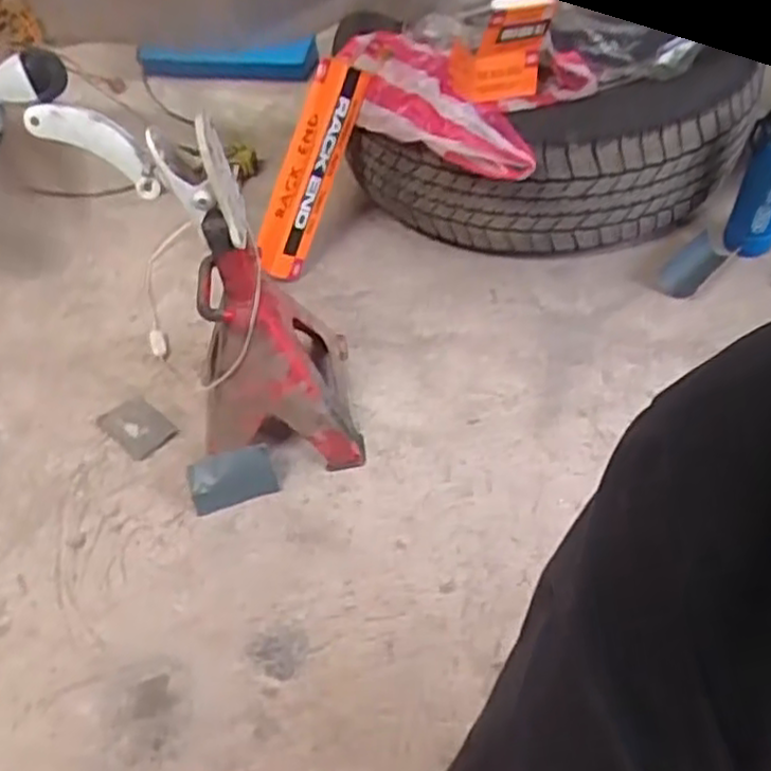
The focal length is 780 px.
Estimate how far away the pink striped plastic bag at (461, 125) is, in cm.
122.4
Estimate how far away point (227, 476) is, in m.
1.025
